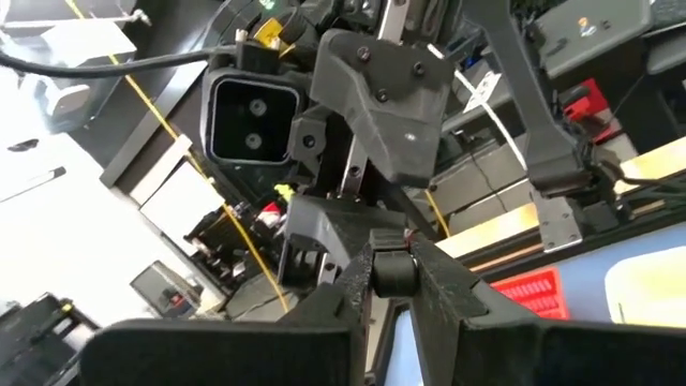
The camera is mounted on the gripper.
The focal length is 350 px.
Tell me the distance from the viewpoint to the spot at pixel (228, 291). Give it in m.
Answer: 4.6 m.
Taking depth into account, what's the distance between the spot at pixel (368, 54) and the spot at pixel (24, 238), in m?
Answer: 4.5 m.
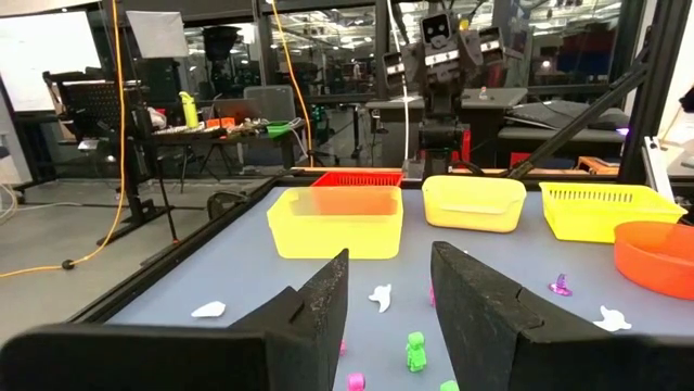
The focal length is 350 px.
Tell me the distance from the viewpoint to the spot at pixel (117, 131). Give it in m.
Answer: 2.1 m.
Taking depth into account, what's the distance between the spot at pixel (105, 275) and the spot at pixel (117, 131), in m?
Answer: 0.9 m.
